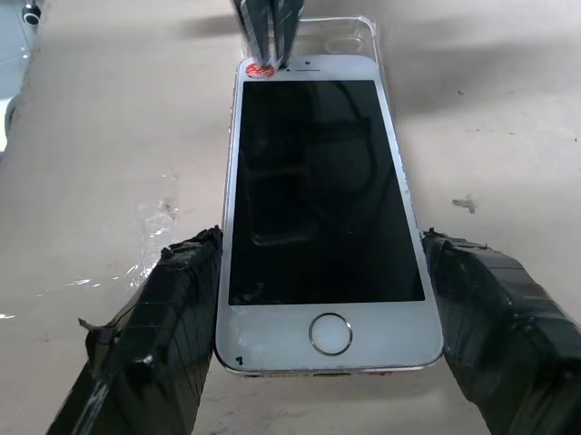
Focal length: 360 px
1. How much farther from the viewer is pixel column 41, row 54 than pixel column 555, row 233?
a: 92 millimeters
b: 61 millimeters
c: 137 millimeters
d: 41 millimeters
d: 41 millimeters
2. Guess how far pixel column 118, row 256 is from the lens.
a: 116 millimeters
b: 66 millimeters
a: 116 millimeters
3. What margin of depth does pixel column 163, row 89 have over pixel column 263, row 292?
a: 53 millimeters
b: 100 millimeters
a: 53 millimeters
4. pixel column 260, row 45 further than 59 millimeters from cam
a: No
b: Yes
b: Yes
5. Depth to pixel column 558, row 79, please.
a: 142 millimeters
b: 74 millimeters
a: 142 millimeters
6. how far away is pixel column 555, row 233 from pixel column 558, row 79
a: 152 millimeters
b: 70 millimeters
b: 70 millimeters
